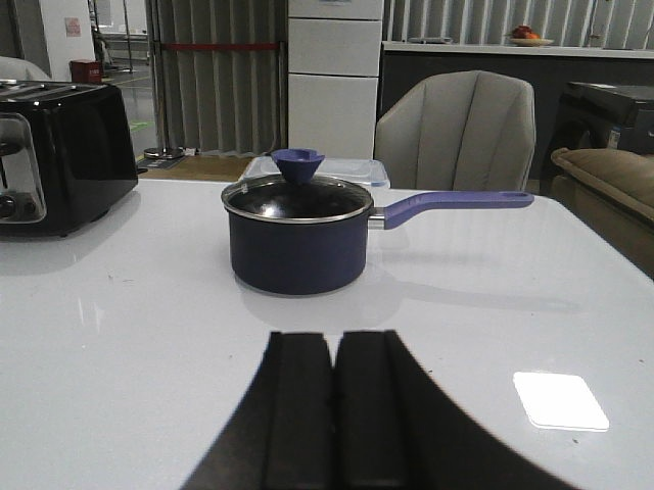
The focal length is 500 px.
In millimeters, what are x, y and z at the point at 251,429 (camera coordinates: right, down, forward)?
(-11, 31, 79)

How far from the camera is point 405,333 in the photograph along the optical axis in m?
0.49

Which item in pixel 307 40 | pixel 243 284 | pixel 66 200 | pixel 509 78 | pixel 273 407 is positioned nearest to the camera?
pixel 273 407

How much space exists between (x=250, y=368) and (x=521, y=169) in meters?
1.24

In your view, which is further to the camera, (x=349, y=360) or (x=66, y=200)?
(x=66, y=200)

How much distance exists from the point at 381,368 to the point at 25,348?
444mm

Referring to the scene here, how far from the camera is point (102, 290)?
54.6 centimetres

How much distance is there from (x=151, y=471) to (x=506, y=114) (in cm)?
143.9

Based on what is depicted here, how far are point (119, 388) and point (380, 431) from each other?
37.0 cm

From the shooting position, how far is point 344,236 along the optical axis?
21.14 inches

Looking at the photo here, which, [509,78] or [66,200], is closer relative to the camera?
[66,200]

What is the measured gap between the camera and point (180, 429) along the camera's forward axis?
362mm

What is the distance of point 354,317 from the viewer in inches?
20.10

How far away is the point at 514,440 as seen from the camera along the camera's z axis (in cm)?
36.3

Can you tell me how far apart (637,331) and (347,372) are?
1.693 ft

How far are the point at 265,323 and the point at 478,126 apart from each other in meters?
1.26

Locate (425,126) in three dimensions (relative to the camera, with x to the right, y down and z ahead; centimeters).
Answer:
(32.7, -34.4, 161.9)

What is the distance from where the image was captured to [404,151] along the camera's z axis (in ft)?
5.33

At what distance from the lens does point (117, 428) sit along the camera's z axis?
14.21 inches

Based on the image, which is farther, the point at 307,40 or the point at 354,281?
the point at 307,40

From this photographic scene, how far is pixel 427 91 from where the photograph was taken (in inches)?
63.30

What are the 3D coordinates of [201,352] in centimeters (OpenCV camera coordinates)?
(-10.8, 10.6, 44.6)

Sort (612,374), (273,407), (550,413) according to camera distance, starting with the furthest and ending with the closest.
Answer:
(612,374)
(550,413)
(273,407)
